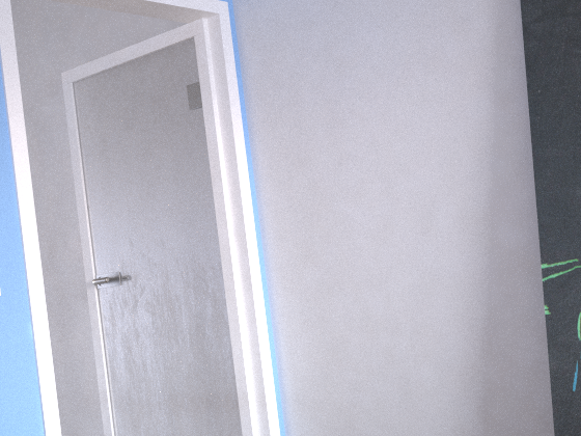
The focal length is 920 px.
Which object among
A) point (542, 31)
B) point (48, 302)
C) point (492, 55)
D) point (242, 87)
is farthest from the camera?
point (48, 302)

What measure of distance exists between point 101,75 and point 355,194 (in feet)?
4.72

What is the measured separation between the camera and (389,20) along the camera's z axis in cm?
324

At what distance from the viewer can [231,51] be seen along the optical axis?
12.2ft

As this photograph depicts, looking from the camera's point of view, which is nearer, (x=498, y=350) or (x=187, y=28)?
(x=498, y=350)

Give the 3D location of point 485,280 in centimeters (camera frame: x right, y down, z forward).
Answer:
(64, 21, 300)

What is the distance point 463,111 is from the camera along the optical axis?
9.99ft

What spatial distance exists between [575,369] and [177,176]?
6.19 feet

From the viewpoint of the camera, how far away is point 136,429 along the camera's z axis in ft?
13.3

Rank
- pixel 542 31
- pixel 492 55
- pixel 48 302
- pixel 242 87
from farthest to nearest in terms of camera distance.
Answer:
pixel 48 302
pixel 242 87
pixel 492 55
pixel 542 31

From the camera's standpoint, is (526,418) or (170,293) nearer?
(526,418)

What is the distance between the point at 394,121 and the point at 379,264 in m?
0.51

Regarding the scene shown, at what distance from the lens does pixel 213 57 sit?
3730 mm

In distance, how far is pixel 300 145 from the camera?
11.6ft

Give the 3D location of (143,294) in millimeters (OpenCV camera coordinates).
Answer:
(-640, 334, 4005)

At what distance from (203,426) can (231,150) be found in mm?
1149

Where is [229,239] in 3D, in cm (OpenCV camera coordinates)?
(-24, 9, 366)

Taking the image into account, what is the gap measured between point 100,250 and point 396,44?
174 cm

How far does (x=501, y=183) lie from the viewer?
2952mm

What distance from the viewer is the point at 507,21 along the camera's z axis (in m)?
2.92

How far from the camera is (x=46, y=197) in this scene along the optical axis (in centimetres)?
477

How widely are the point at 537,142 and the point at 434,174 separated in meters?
0.46
